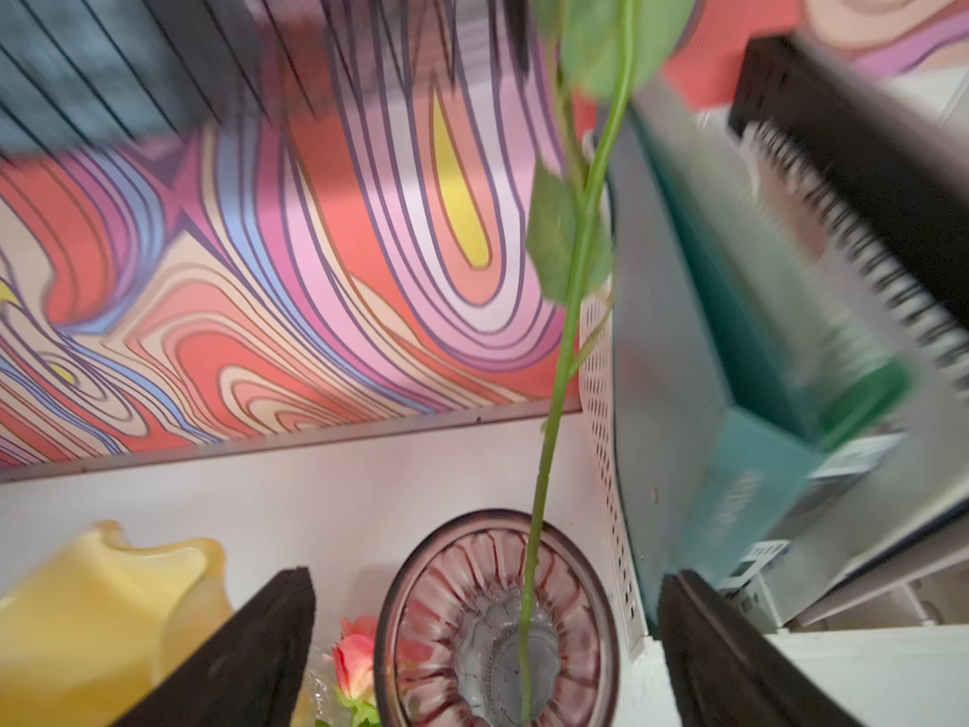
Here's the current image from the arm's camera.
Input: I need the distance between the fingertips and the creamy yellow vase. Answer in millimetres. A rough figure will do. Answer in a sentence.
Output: That's about 258 mm.
